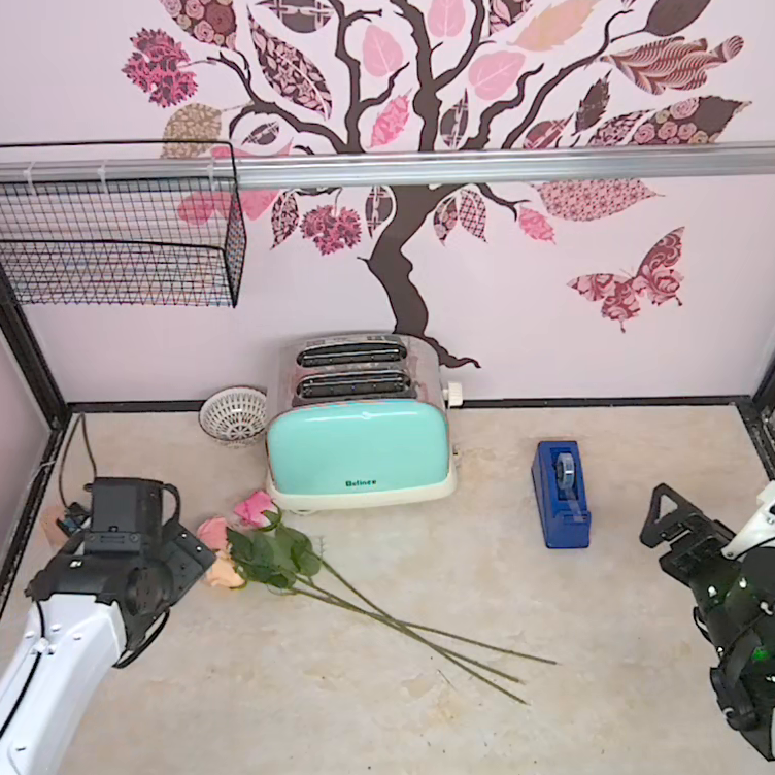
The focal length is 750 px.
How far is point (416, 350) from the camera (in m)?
1.044
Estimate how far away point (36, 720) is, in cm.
47.4
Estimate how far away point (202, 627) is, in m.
0.983
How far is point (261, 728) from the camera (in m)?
0.900
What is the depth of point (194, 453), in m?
1.181
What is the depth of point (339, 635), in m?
0.970
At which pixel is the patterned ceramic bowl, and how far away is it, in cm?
(232, 413), 119.0 cm
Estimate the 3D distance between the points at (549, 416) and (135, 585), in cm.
80.2
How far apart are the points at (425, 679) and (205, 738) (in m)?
0.275
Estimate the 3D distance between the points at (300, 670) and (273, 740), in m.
0.090
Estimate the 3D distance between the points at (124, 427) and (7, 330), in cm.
22.3
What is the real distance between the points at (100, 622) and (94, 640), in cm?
1.5
